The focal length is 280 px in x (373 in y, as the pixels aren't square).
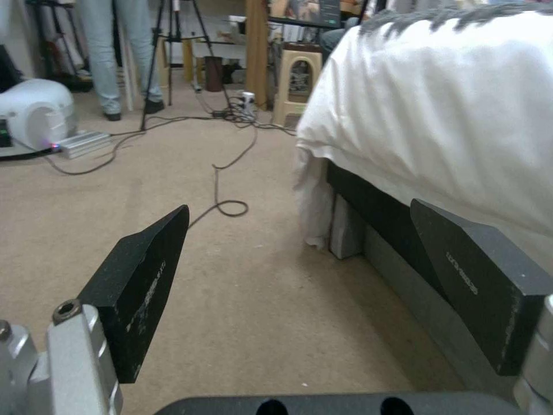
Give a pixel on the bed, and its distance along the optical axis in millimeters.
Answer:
(438, 116), 439 millimeters

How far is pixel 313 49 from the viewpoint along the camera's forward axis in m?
2.023

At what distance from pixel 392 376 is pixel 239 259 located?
501 millimetres

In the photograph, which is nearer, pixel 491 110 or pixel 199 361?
pixel 491 110

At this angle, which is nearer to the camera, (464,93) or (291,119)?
(464,93)

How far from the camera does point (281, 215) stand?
1.133 metres

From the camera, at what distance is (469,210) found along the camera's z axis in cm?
40.6

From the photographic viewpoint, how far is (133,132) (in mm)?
1765

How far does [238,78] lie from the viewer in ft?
11.426

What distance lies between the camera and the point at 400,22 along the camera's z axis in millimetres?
551

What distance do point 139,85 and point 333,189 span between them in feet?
6.083

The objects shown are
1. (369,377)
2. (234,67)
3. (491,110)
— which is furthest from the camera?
(234,67)

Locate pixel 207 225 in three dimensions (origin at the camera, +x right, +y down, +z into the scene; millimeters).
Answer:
(-262, 48, 1039)

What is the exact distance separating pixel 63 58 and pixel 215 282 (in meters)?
2.619

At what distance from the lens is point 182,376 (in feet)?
1.955

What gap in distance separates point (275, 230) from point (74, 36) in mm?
2672

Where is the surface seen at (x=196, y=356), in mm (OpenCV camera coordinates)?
(-186, 254, 636)

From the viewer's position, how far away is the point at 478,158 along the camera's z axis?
380 mm
